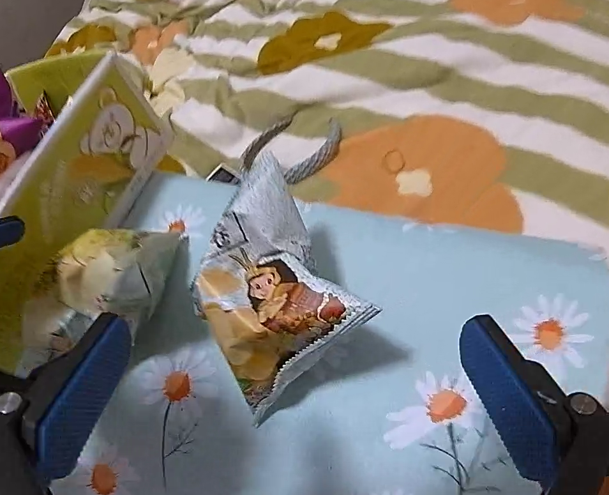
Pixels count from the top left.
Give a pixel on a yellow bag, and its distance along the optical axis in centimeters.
107,271, 21.7 centimeters
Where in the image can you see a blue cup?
Not in this picture.
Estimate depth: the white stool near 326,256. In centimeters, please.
White stool not visible.
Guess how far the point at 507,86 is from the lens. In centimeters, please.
51.4 centimeters.
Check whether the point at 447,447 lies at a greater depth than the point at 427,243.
No.
